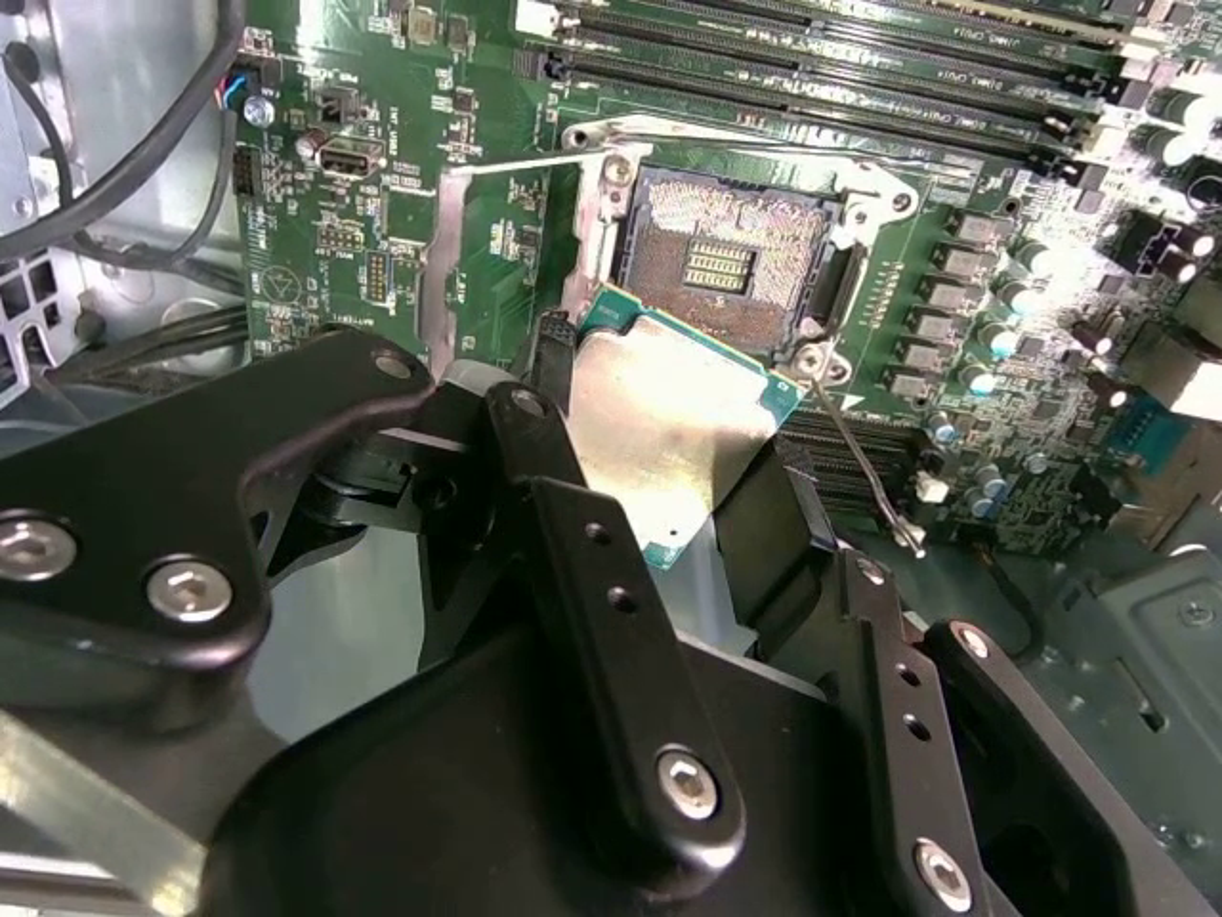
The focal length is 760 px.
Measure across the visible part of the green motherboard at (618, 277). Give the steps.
Actual span ≈ 28.1 cm
Endpoints: (249, 277), (1192, 277)
Span in the image = 1192 - 249 = 943 px
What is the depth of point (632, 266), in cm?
22.4
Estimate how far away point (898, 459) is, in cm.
26.4
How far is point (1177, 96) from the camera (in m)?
0.199
